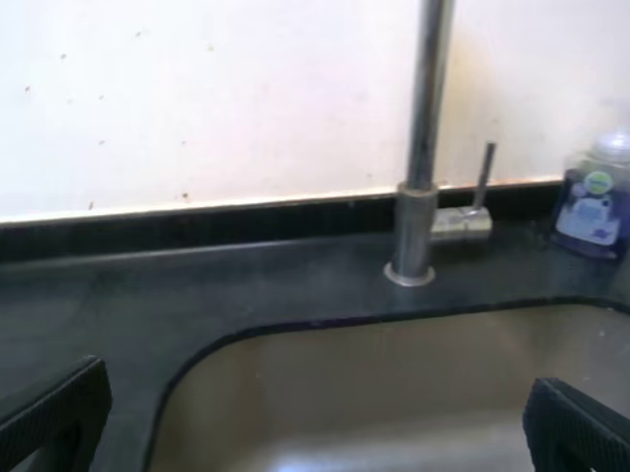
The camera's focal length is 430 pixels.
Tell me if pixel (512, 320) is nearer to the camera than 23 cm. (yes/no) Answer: No.
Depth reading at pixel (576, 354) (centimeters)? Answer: 43.5 cm.
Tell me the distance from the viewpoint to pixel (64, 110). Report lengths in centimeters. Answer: 41.6 cm.
